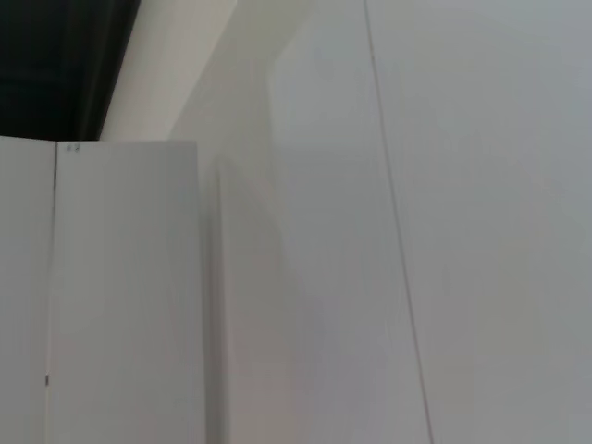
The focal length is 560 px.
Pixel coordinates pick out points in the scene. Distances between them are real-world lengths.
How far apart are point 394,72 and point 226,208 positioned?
628 millimetres

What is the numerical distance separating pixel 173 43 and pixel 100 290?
0.84m

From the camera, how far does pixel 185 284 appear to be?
1.26 m

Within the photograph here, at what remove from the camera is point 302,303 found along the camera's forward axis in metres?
0.92

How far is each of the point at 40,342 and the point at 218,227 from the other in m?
0.44

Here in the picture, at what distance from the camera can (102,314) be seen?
120.2 centimetres

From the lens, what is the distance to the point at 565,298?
1.627 ft

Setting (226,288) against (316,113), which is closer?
(316,113)

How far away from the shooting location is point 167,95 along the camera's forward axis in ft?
5.72

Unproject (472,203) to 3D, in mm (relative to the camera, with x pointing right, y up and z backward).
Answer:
(179, 21, -593)

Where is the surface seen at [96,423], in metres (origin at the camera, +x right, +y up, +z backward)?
(-0.415, -0.402, -1.140)

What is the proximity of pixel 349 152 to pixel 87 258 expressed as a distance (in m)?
0.70

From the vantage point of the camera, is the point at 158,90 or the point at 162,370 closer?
the point at 162,370

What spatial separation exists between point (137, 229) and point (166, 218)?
68 mm

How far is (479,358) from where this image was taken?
22.82 inches

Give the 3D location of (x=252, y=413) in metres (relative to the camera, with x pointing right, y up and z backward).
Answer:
(-0.097, -0.363, -1.080)

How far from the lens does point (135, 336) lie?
1206 mm

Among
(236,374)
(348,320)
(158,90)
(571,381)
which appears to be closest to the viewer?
(571,381)

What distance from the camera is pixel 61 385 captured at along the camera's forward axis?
1.14 metres

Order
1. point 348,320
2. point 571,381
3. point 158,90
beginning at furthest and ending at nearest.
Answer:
point 158,90, point 348,320, point 571,381

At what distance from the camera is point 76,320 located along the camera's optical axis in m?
1.19

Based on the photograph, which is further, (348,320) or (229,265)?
(229,265)

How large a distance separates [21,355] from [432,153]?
936 mm
